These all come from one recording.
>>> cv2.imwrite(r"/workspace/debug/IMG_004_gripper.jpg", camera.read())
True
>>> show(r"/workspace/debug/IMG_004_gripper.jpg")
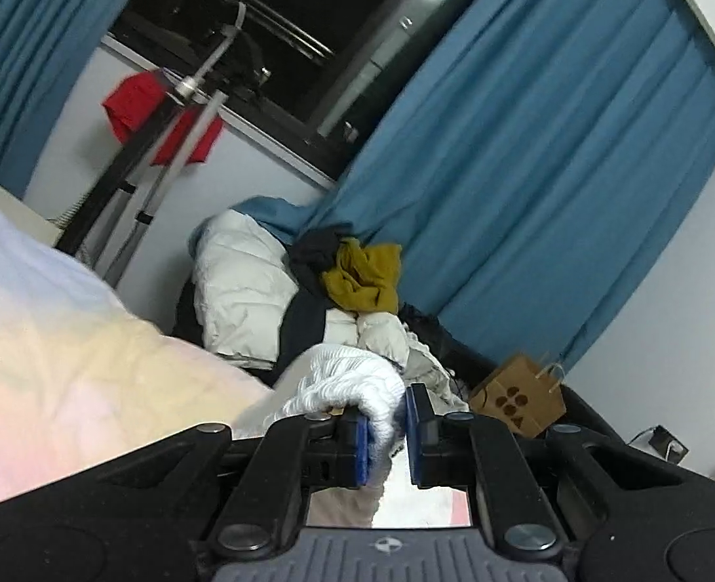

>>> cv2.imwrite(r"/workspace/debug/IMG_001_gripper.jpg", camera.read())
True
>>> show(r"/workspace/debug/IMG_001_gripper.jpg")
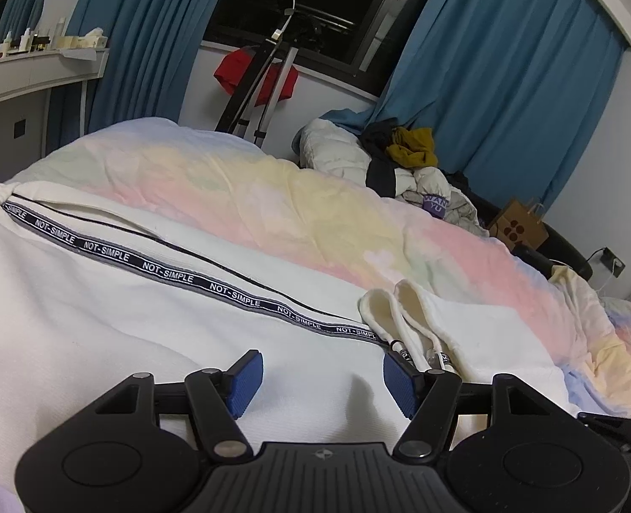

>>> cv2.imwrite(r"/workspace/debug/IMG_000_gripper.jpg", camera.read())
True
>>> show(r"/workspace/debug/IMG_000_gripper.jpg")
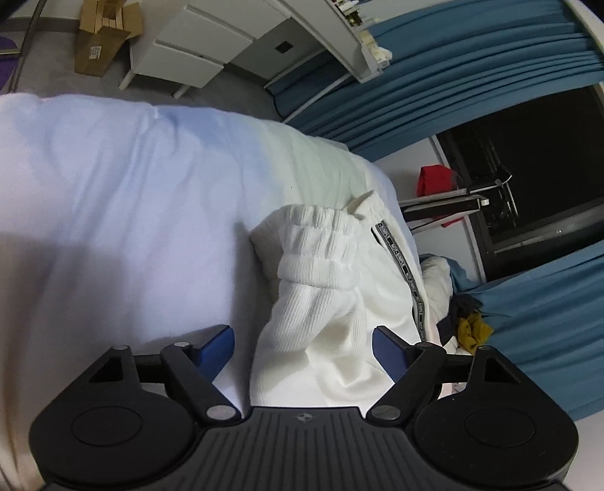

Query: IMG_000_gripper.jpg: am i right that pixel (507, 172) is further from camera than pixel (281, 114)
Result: Nope
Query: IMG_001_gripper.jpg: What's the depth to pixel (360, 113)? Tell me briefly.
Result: About 1.53m from the camera.
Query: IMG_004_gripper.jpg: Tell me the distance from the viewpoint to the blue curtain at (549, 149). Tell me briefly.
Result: I'd estimate 1.79m.
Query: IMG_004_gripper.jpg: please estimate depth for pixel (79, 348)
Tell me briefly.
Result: I'd say 0.50m.
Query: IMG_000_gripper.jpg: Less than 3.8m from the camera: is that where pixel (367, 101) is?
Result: Yep
